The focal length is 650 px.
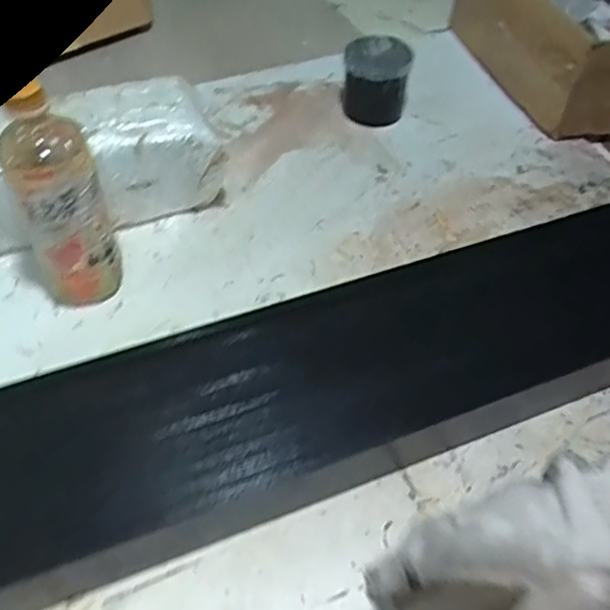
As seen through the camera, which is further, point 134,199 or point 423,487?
point 134,199

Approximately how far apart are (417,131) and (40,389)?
542 mm

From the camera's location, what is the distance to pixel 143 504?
463 millimetres

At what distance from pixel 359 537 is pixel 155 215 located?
1.259 ft

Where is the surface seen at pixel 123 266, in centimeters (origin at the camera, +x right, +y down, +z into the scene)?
(-17.9, -3.8, 64.0)

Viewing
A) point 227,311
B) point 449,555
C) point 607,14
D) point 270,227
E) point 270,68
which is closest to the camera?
point 449,555

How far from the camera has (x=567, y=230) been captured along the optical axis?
0.607 metres

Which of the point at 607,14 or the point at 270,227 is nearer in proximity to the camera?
the point at 270,227

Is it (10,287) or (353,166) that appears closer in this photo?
(10,287)

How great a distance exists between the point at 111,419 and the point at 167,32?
67.7 cm

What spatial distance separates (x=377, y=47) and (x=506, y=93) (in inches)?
7.58

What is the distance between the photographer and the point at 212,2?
98.8 centimetres

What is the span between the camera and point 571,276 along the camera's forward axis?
636 mm

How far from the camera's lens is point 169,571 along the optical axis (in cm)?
44.4

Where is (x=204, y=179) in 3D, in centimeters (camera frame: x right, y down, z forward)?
(-10.2, -12.7, 65.3)

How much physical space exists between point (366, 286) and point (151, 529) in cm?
25.9

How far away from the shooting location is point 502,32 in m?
0.832

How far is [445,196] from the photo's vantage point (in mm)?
713

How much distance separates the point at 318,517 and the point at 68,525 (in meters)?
0.184

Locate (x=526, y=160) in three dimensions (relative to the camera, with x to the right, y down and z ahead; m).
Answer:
(0.263, -0.171, 0.767)

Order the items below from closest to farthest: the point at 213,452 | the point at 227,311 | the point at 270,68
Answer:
the point at 213,452, the point at 227,311, the point at 270,68

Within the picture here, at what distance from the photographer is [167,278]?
631mm

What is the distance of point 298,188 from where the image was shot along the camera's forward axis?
2.380 feet
